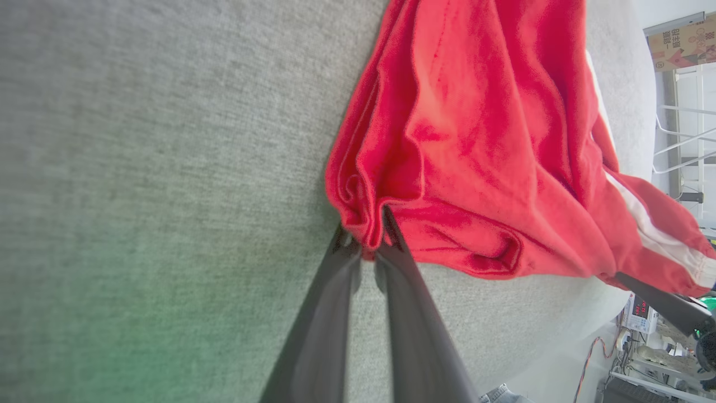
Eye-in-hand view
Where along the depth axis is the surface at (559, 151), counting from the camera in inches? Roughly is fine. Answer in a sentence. The surface at (559, 151) has a depth from the camera of 7 inches.
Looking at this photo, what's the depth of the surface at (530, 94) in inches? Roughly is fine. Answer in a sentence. As far as I can tell, the surface at (530, 94) is 7 inches from the camera.
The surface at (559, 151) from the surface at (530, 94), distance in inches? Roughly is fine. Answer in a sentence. The surface at (530, 94) lies at a distance from the surface at (559, 151) of about 2 inches.
